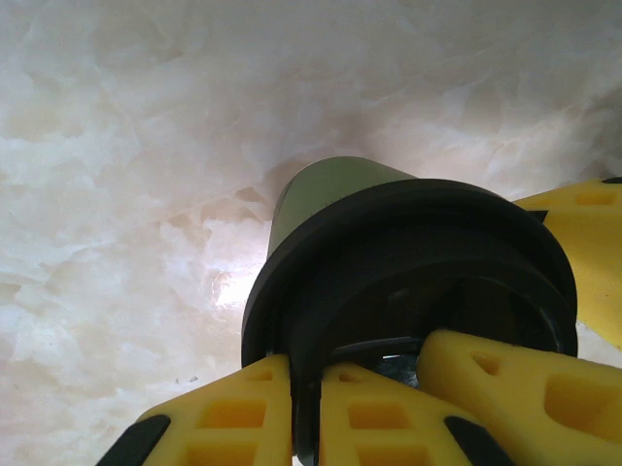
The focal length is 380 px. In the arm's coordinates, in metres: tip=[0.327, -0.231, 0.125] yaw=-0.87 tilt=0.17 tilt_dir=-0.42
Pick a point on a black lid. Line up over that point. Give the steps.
Black lid: pixel (418, 252)
Going straight down, the gripper lands at: (307, 375)
Offset right in the picture ~ 0.021 m
Offset up in the picture ~ 0.036 m
Picture right, in the arm's axes = (cos(yaw), sin(yaw)) = (cos(-0.87), sin(-0.87)) = (0.645, -0.764)
Picture up, in the arm's axes = (-sin(yaw), cos(yaw)) = (0.764, 0.645)
Move = offset right * picture right + offset up * picture up = 0.021 * (0.645, -0.764) + 0.036 * (0.764, 0.645) = (0.041, 0.007) m
Target = tip + move = (0.327, -0.231) + (0.041, 0.007) = (0.368, -0.224) m
Length of the move = sqrt(0.041**2 + 0.007**2) = 0.042 m
Lined up already (within 0.02 m)? 0.042 >= 0.02, so no
